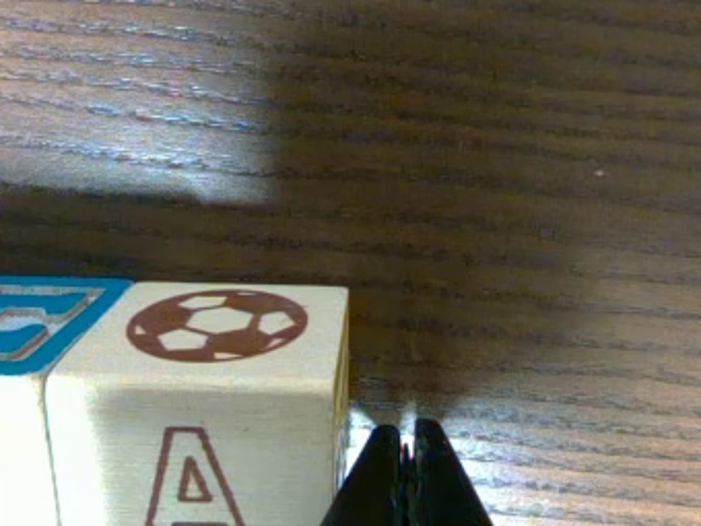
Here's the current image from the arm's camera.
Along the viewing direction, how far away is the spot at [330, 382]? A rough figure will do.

7 cm.

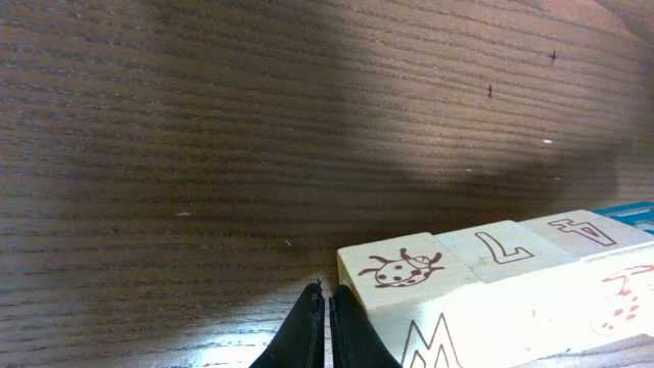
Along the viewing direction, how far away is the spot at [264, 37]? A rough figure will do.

10 cm.

